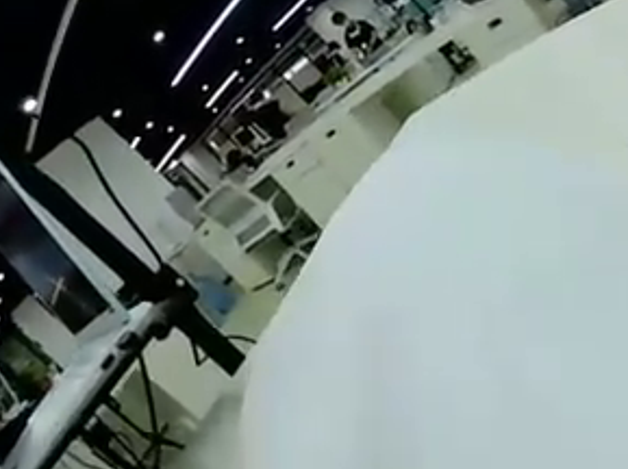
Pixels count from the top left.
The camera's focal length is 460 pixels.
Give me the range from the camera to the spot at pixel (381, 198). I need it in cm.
65.7
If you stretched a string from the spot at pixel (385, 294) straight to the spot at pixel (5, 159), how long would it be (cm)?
36.8
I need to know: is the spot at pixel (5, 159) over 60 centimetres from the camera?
nope
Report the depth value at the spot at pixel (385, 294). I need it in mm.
398
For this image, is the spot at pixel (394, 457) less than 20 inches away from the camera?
yep
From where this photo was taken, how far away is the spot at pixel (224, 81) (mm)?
5655
